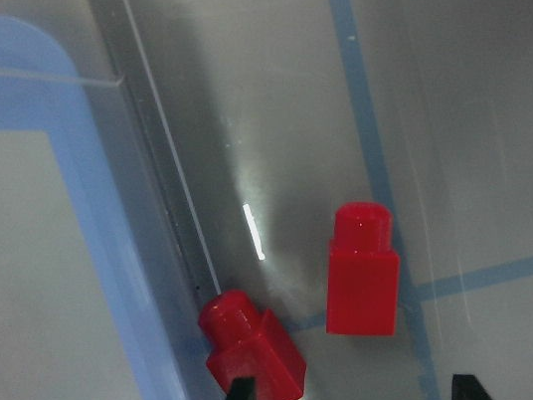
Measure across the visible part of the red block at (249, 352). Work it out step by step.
Physical size ≈ 4.3 cm
Edge pixels: (214, 377), (284, 330)
Apparent size = √((284 − 214)² + (377 − 330)²) = 84 px
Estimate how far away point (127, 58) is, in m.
0.218
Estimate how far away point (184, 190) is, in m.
0.231
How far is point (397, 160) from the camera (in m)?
0.230
